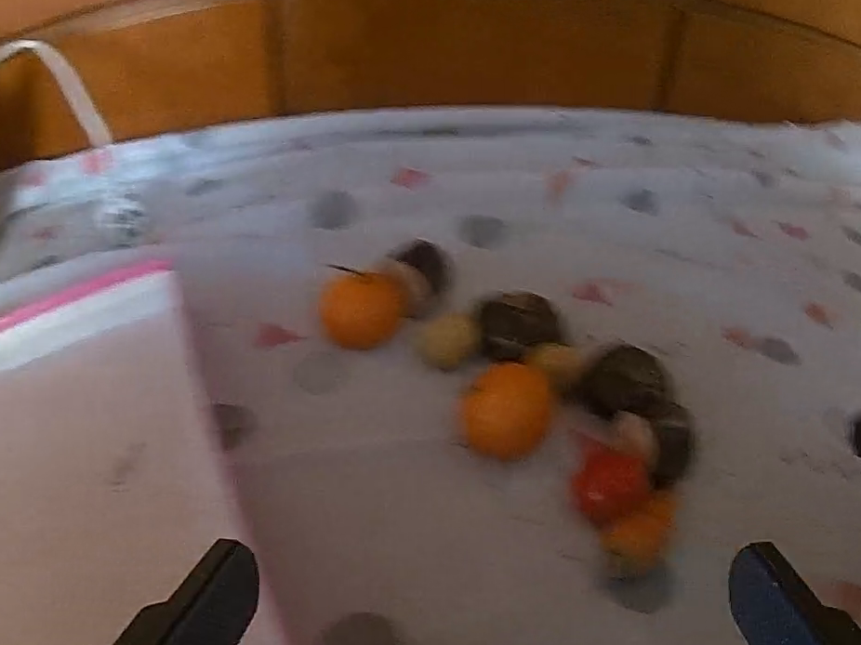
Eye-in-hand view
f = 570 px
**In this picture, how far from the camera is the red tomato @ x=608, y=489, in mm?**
210 millimetres

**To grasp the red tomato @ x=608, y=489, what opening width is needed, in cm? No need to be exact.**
3 centimetres

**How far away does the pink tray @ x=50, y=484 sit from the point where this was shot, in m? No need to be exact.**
0.19 metres

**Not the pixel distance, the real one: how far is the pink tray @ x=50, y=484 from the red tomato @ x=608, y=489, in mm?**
238 millimetres

